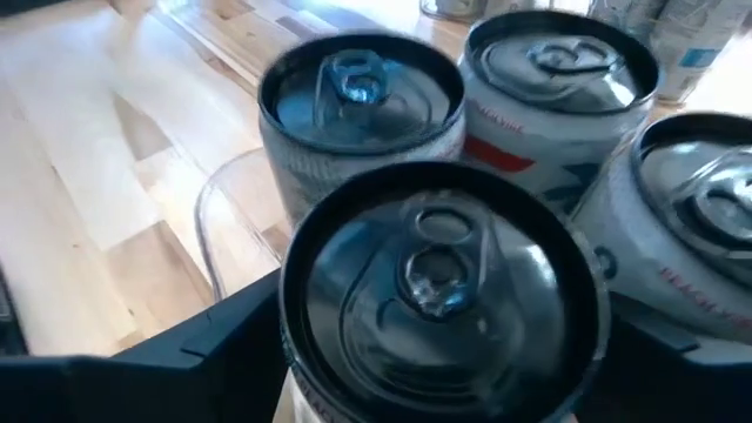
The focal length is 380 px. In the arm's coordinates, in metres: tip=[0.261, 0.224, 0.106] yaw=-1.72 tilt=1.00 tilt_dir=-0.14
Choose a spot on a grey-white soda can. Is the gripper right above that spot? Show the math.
Grey-white soda can: pixel (698, 24)
Where the gripper would land: (421, 275)
Gap right in the image ≈ 0.236 m
Gap up in the image ≈ 0.250 m
Image right, in the arm's axes = (cos(yaw), sin(yaw)) = (cos(-1.72), sin(-1.72)) = (-0.149, -0.989)
Image up, in the arm's axes = (-sin(yaw), cos(yaw)) = (0.989, -0.149)
Move = gap right * image right + gap up * image up = 0.236 * (-0.149, -0.989) + 0.250 * (0.989, -0.149) = (0.212, -0.271) m
Target = tip + move = (0.261, 0.224) + (0.212, -0.271) = (0.473, -0.047) m
Length of the move = sqrt(0.212^2 + (-0.271)^2) = 0.344 m
Lined up (within 0.02 m)? 0.344 >= 0.02, so no
